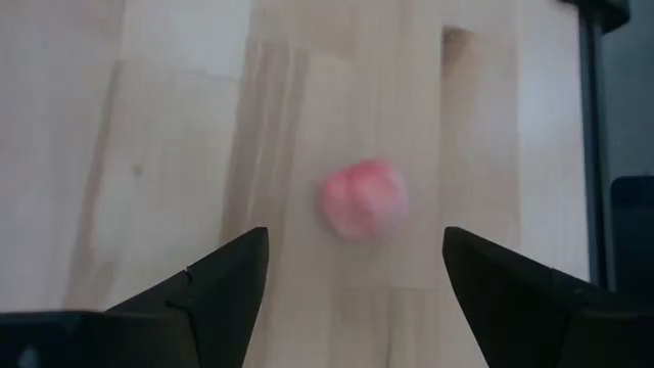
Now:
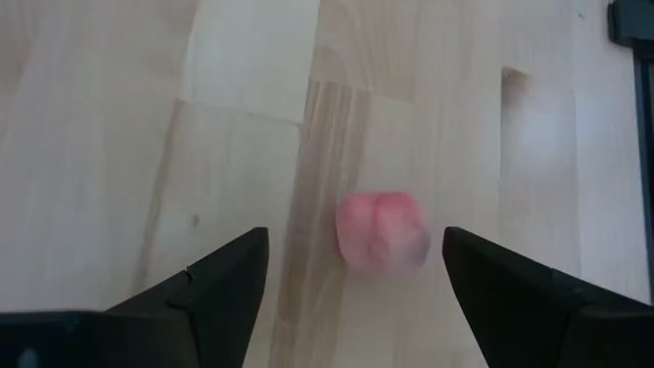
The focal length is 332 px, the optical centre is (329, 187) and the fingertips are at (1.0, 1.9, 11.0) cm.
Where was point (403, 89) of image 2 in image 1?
[341, 47]
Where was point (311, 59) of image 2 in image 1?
[249, 19]
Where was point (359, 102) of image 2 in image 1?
[297, 61]
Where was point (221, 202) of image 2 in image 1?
[162, 153]
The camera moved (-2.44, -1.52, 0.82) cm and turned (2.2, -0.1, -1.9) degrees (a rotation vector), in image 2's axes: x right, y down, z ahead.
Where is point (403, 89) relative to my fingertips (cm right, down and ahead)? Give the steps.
Match in image 1: (341, 47)
Lens distortion: small
Corrected for the turn = (341, 47) rotated by (-2.2, 0.1, 1.9) degrees = (346, 62)
Shift in x = 346 - 403 = -57 px
Pixels from centre = 346 - 329 = 17 px
Depth = (focal length * move right - pixels from centre * move ahead) / shift = (332 * (-2.44) - 17 * 0.82) / (-57) = (-810.08 - 13.94) / (-57) = -824.02 / (-57) = 14.5 cm
Right of the camera = (x - centre x) * depth / focal length = (403 - 329) * 14.5 / 332 = 3.2 cm
Down from the camera = (y - centre y) * depth / focal length = (89 - 187) * 14.5 / 332 = -4.3 cm
Offset = (right, down, depth) - fingertips = (3.2, -4.3, 14.5) - (1.0, 1.9, 11.0) = (2.2, -6.2, 3.5) cm
Between the fingers? no
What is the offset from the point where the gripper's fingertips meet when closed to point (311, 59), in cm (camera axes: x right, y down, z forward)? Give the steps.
Match in image 1: (249, 19)
Lens distortion: small
Corrected for the turn = (249, 19) rotated by (-2.2, 0.1, 1.9) degrees = (256, 32)
Shift in x = 256 - 311 = -55 px
Pixels from centre = 256 - 329 = -73 px
Depth = (focal length * move right - pixels from centre * move ahead) / shift = (332 * (-2.44) - (-73) * 0.82) / (-55) = (-810.08 - (-59.86)) / (-55) = -750.22 / (-55) = 13.6 cm
Right of the camera = (x - centre x) * depth / focal length = (311 - 329) * 13.6 / 332 = -0.7 cm
Down from the camera = (y - centre y) * depth / focal length = (59 - 187) * 13.6 / 332 = -5.2 cm
Offset = (right, down, depth) - fingertips = (-0.7, -5.2, 13.6) - (1.0, 1.9, 11.0) = (-1.7, -7.1, 2.6) cm
Between the fingers? no
